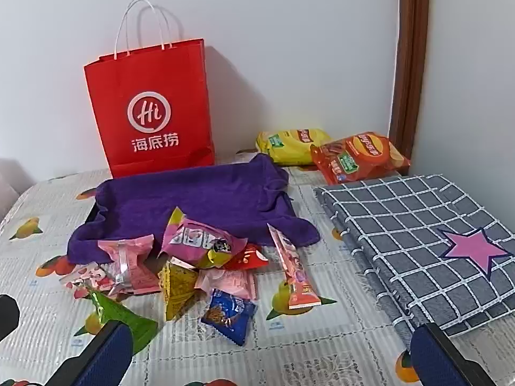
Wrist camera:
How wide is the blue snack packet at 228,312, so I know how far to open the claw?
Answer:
4.8 centimeters
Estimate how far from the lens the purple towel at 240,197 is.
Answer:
58.4 centimeters
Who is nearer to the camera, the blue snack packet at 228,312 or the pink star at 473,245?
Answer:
the blue snack packet
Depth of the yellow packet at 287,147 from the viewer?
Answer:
67.0 centimeters
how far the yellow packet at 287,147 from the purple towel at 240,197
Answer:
16.9 centimeters
